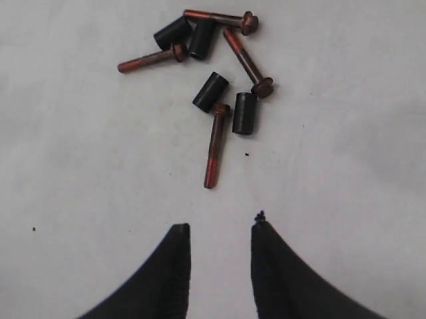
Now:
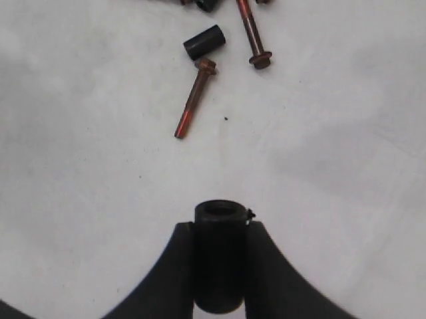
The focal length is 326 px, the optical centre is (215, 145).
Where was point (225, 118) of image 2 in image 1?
[246, 154]
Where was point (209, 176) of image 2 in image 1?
[246, 217]
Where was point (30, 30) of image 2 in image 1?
[67, 128]
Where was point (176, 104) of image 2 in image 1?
[196, 154]
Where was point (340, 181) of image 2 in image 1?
[394, 189]
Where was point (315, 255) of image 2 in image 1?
[392, 283]
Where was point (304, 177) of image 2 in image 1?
[349, 194]
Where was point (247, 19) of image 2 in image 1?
[240, 55]
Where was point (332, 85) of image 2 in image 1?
[348, 87]
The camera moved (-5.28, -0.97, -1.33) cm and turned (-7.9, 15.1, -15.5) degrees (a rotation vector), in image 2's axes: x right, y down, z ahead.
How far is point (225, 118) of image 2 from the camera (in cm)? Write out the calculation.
Same point in image 1: (246, 154)
Lens distortion: small
Without the rotation = (246, 154) rotated by (7.9, -15.1, 15.5) degrees = (163, 105)
Parallax in x = 163 - 225 = -62 px
Pixels from centre = 163 - 215 = -52 px
Depth = (focal length * move right - pixels from centre * move ahead) / parallax = (326 * (-5.28) - (-52) * (-1.33)) / (-62) = (-1721.28 - 69.16) / (-62) = -1790.44 / (-62) = 28.9 cm
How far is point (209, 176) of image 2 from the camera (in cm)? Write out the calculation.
Same point in image 1: (246, 217)
Lens distortion: small
Without the rotation = (246, 217) rotated by (7.9, -15.1, 15.5) degrees = (146, 166)
Parallax in x = 146 - 209 = -63 px
Pixels from centre = 146 - 215 = -69 px
Depth = (focal length * move right - pixels from centre * move ahead) / parallax = (326 * (-5.28) - (-69) * (-1.33)) / (-63) = (-1721.28 - 91.77) / (-63) = -1813.05 / (-63) = 28.8 cm
